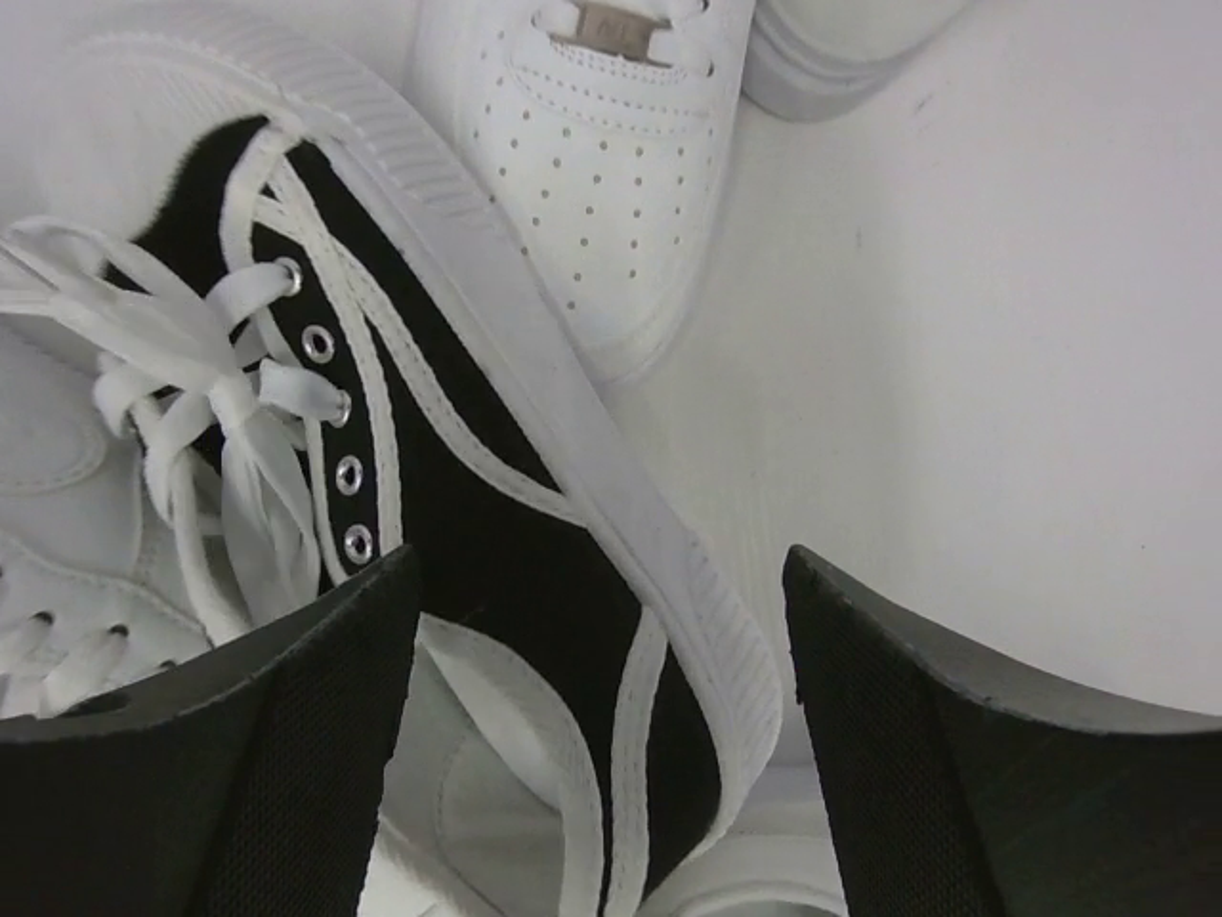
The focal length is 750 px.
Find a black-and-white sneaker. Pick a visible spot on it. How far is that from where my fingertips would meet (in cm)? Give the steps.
Where the fingertips would meet: pixel (597, 564), depth ~ 14.9 cm
Black-and-white sneaker: pixel (337, 295), depth ~ 15.2 cm
Ahead = object depth - fingertip depth = 15.2 - 14.9 = 0.3 cm
Right of the fingertips ~ -5.3 cm
Down from the fingertips ~ -5.4 cm
Straight-line distance = sqrt(ahead**2 + right**2 + down**2) = sqrt(0.3**2 + (-5.3)**2 + (-5.4)**2) = 7.6 cm
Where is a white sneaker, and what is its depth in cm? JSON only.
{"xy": [587, 113], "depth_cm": 18.1}
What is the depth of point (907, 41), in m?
0.227
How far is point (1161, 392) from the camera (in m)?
0.287
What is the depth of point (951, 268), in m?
0.271
